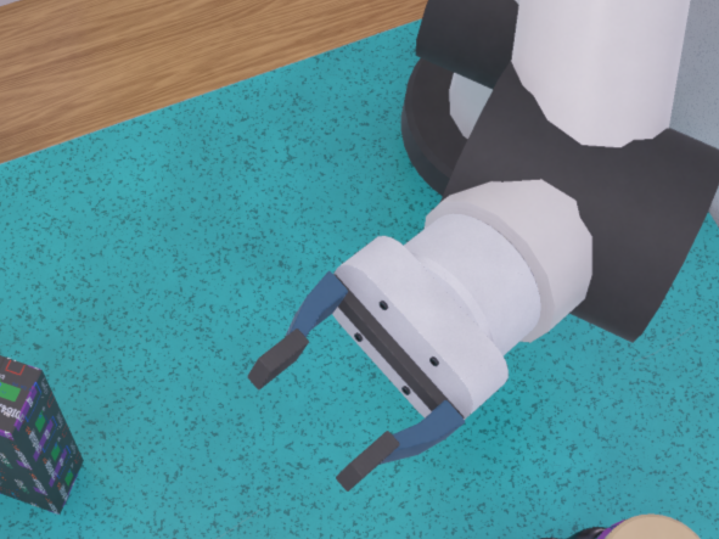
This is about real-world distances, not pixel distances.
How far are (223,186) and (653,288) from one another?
34.3 cm

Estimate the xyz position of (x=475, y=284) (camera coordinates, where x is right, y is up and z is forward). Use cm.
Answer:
(5.2, -0.7, 55.5)

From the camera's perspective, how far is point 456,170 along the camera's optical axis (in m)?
0.593

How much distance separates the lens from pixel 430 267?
1.836ft

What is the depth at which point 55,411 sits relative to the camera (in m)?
0.645

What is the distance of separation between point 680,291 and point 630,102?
0.268m

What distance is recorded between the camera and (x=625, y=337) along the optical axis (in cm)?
62.6

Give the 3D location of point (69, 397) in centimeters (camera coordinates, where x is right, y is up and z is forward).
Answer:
(-18.1, -8.0, 76.0)

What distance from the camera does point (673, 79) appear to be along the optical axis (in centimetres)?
60.3

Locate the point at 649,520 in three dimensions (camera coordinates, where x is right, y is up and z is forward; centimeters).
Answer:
(15.2, -13.2, 65.0)

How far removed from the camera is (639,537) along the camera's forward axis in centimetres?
64.5

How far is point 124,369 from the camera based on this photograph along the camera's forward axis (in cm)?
77.0

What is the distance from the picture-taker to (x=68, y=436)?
0.688 meters

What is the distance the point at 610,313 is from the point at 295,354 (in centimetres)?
16.5

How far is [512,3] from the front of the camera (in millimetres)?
692
